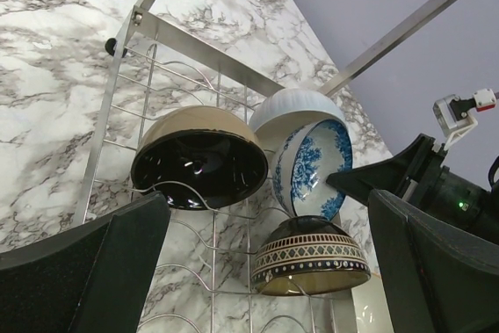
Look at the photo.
So how far away from us is the rack at (217, 323) in this picture in cm? Answer in JSON.
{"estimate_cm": 33.4}

how wide would u say the dark patterned bowl at (309, 255) is
Use cm. Answer in JSON.
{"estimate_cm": 9.6}

